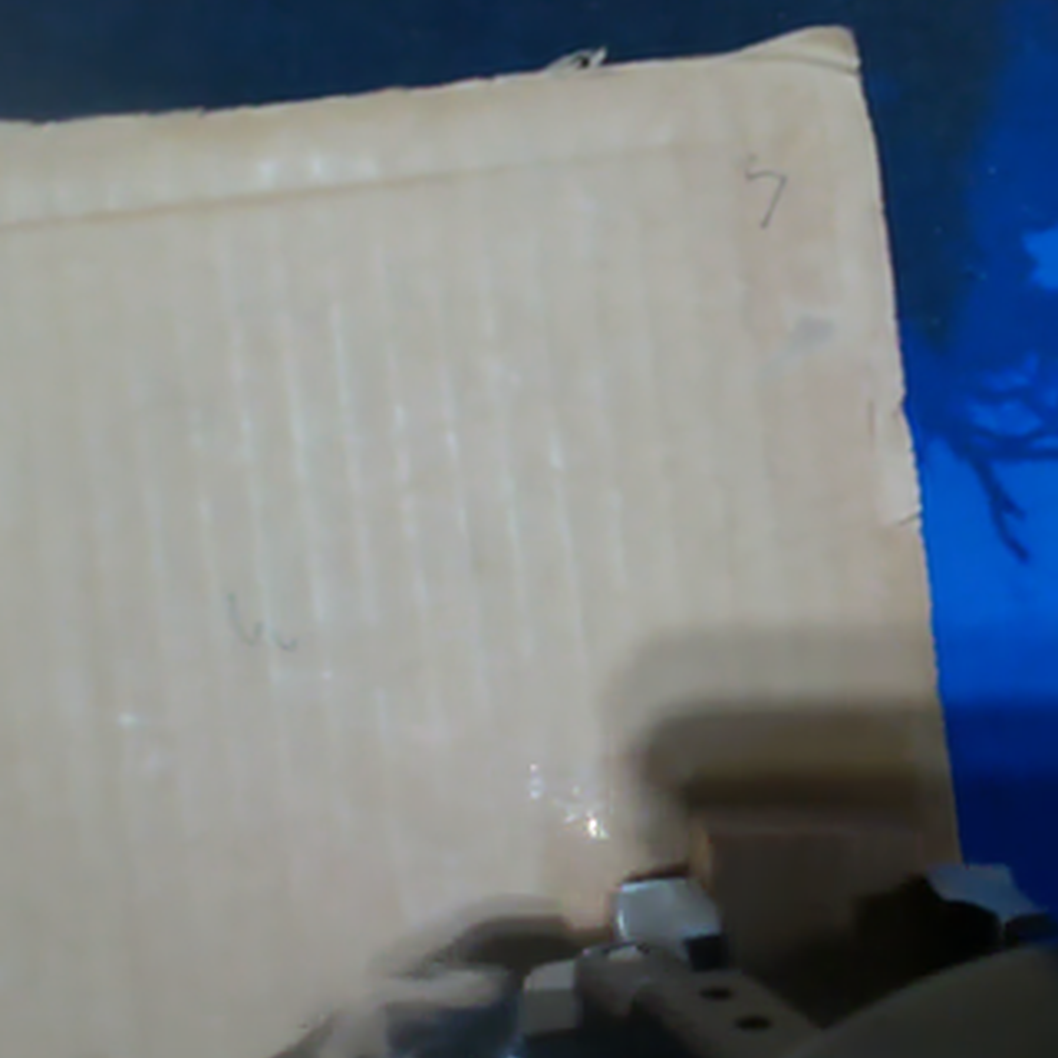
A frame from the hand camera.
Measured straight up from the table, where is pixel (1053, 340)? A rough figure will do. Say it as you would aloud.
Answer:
zero centimetres
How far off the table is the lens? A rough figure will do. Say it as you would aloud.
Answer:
twenty-three centimetres
